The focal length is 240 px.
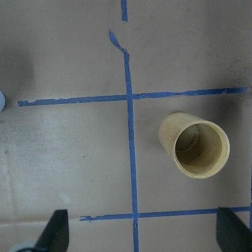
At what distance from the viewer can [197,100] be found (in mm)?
452

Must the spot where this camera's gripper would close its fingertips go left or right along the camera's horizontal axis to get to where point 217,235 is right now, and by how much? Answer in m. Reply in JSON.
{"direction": "right", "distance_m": 0.045}

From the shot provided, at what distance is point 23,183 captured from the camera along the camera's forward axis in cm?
47.7

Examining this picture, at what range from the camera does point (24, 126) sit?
45.8 cm

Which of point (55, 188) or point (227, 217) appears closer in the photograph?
point (227, 217)

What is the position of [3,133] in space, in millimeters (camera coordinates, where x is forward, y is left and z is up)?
(460, 233, -14)

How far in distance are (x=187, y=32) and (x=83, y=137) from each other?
10.63 inches

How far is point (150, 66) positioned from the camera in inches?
17.38

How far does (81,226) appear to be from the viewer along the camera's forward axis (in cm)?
49.3

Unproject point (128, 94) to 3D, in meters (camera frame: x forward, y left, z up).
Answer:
(0.450, -0.005, 0.058)

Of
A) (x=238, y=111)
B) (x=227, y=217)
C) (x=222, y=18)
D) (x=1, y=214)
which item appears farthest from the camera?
(x=1, y=214)

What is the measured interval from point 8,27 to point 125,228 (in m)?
0.441

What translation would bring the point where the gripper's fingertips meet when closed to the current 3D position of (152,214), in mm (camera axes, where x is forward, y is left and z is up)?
(329, -44, -119)

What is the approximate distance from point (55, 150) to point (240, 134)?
35.6 cm

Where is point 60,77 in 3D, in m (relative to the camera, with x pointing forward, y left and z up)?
(0.443, 0.121, 0.089)

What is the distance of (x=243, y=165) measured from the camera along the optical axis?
47.4 cm

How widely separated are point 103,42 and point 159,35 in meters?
0.102

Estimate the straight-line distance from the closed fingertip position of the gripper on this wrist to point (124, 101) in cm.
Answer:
31.0

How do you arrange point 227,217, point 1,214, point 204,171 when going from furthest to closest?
point 1,214
point 204,171
point 227,217

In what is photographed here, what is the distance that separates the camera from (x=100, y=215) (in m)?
0.489

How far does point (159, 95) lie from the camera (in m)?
0.450

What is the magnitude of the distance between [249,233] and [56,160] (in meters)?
0.403

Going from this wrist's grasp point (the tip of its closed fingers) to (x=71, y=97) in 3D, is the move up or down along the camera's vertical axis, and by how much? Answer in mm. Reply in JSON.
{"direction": "up", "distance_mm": 112}

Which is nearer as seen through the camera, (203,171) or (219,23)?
(203,171)

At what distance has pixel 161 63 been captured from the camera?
441 mm

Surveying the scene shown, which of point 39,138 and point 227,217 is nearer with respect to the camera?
point 227,217

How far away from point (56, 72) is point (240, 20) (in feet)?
1.122
